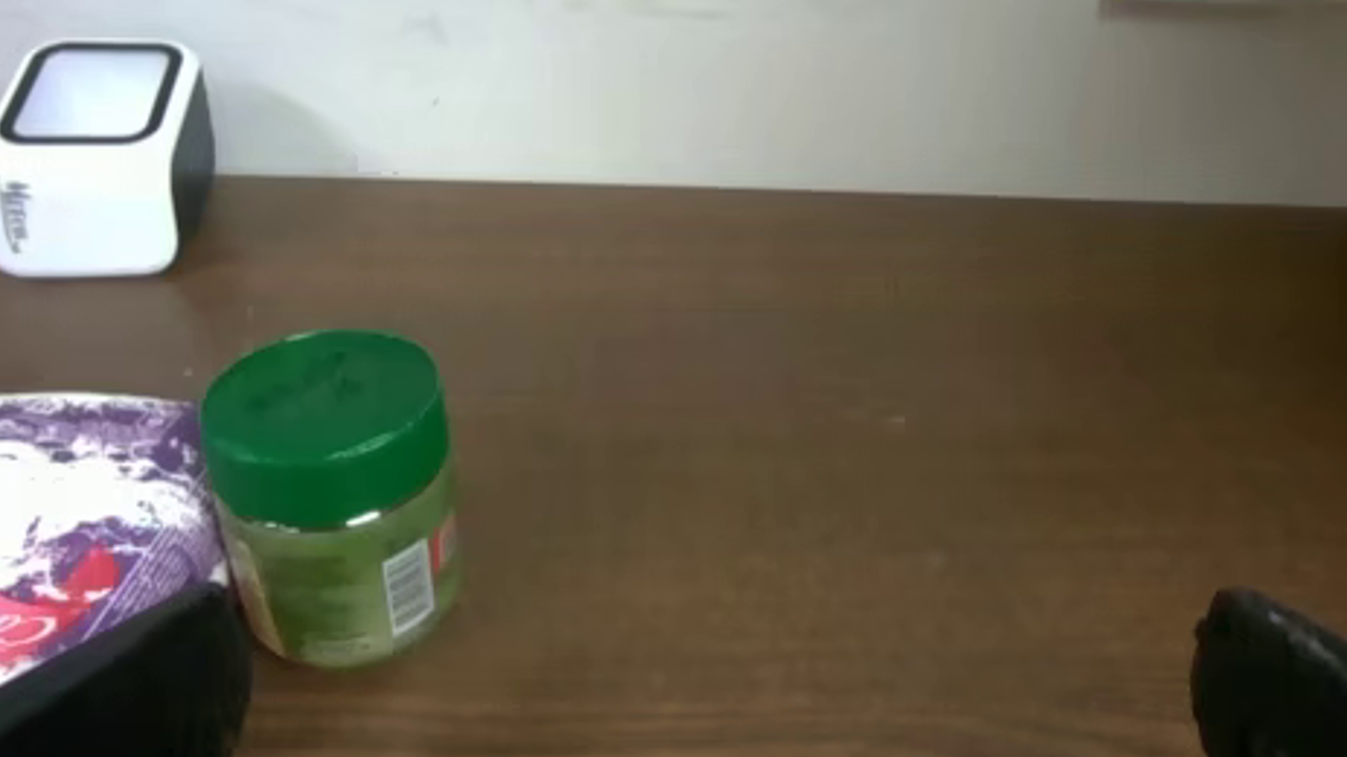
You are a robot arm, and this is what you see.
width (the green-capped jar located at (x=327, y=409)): 6.2 cm
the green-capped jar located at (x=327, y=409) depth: 26.6 cm
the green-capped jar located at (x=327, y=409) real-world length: 10.0 cm
